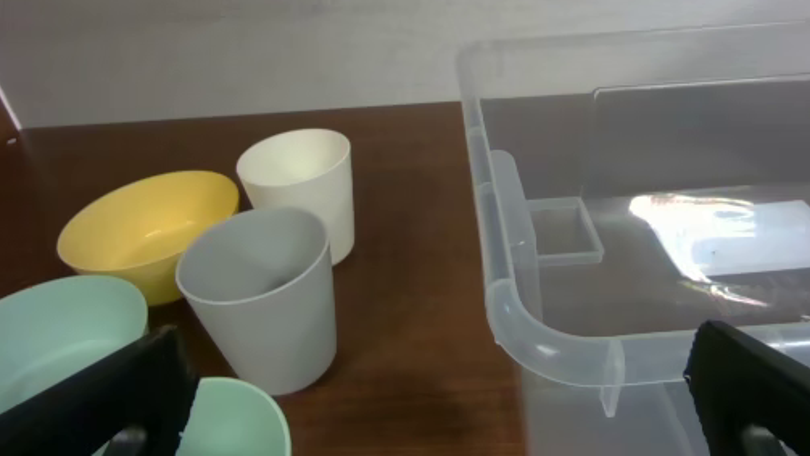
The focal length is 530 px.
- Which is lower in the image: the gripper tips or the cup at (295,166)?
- In the image, the gripper tips appear lower than the cup at (295,166).
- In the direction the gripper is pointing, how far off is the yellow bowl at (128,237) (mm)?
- It's 264 mm.
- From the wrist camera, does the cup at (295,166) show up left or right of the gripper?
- The cup at (295,166)? left.
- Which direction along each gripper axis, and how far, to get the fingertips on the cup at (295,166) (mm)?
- Shift 109 mm left, 94 mm down and 268 mm forward.
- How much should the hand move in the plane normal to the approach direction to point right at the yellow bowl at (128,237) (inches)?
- Shift 9.7 in left and 6.0 in down.
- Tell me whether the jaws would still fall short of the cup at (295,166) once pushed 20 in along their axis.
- no
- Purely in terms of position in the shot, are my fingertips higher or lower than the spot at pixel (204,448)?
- The fingertips are higher in the shot.
